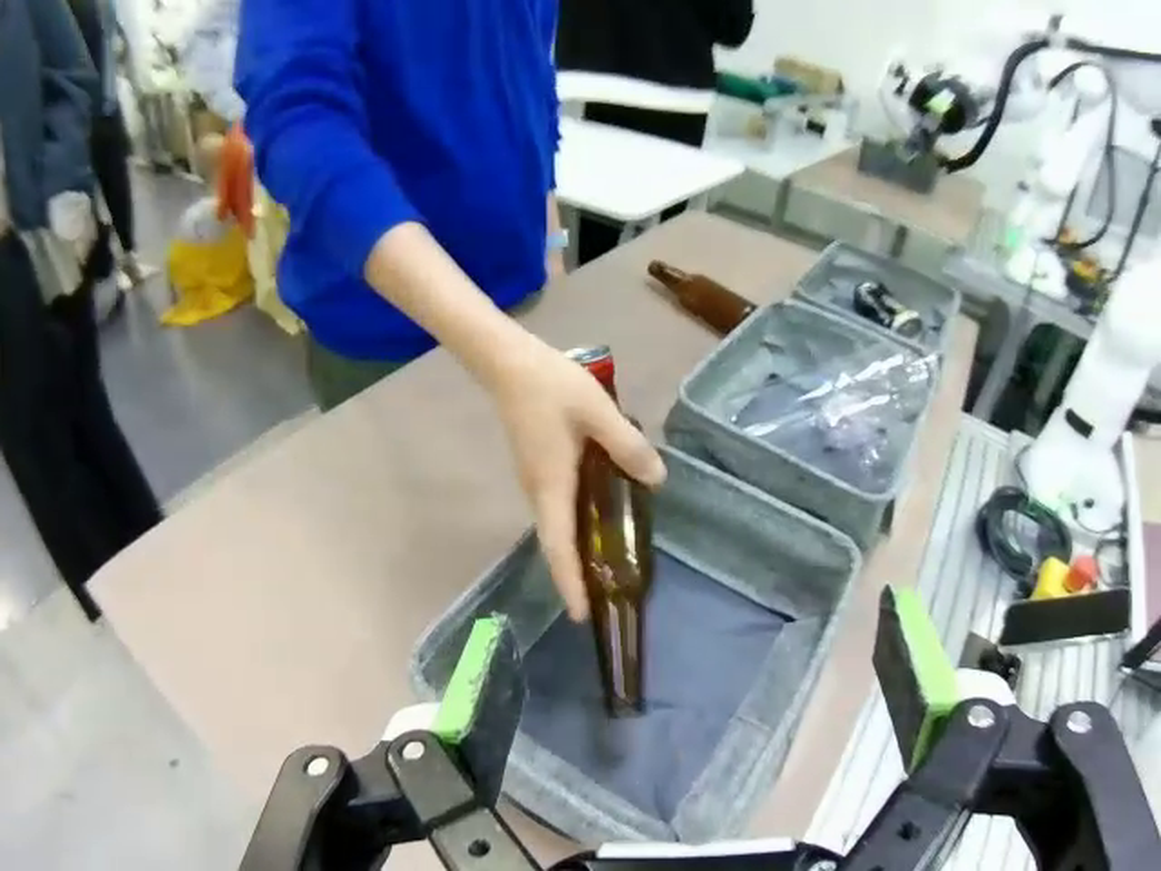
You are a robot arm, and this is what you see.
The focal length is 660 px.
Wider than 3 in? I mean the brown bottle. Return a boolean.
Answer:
false
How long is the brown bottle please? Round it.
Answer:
6 in
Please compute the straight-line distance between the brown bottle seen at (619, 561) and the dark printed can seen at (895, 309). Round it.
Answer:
30 in
